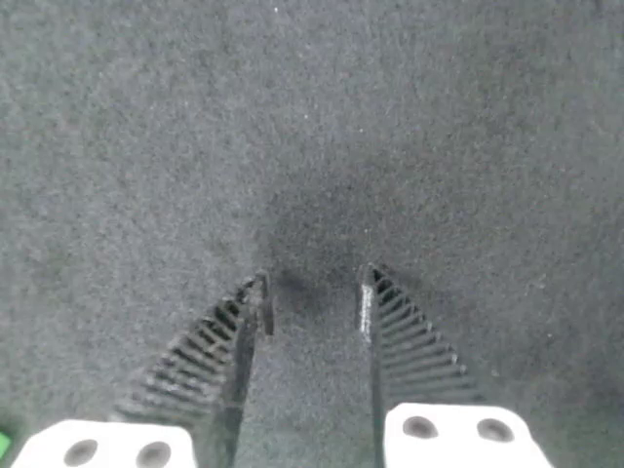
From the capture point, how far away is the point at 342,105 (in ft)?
0.395

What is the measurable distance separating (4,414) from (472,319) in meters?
0.143

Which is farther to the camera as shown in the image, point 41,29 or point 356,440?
point 356,440

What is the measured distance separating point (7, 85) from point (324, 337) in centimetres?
11.1

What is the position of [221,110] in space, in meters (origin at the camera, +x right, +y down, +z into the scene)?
(-0.028, -0.034, 0.119)

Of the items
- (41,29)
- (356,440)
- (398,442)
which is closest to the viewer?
(398,442)

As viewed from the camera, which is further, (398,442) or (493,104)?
(493,104)

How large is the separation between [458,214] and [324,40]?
0.061 m

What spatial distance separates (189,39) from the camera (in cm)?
11.6

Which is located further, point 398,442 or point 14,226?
point 14,226

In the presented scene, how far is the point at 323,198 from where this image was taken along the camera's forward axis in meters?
0.124

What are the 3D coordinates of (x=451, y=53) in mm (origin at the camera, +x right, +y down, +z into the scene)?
(35, -49, 119)

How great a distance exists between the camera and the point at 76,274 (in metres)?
0.125

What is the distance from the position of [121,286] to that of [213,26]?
2.98 inches

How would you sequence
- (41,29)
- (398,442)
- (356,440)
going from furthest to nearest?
(356,440)
(41,29)
(398,442)

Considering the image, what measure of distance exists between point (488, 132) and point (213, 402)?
0.323ft

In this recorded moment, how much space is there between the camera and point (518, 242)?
0.422 ft

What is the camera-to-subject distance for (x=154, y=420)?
0.080m

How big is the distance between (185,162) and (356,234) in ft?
0.169

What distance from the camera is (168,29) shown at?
4.55 inches

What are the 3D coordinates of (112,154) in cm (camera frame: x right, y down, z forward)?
(-5.7, -2.2, 12.0)

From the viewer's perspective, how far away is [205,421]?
0.081 meters

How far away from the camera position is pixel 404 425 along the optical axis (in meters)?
0.074
